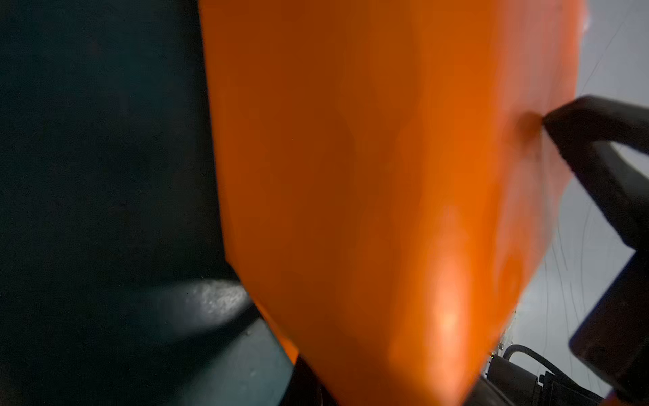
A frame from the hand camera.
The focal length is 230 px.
(1) How far is point (199,354) from me, looking through this camera?
(A) 5.2 centimetres (B) 12.9 centimetres (C) 8.2 centimetres
Solution: (C) 8.2 centimetres
(2) Depth reading at point (171,339)?
(A) 11.3 centimetres (B) 7.5 centimetres (C) 17.1 centimetres (D) 25.9 centimetres
Solution: (B) 7.5 centimetres
(3) I want to know how far point (113,53) is from the camera.
(A) 10.3 centimetres (B) 5.8 centimetres (C) 18.3 centimetres
Solution: (B) 5.8 centimetres
(4) What distance separates point (123,307) from point (177,291)?
(A) 4.1 centimetres (B) 1.3 centimetres (C) 2.4 centimetres (D) 7.2 centimetres
Solution: (B) 1.3 centimetres
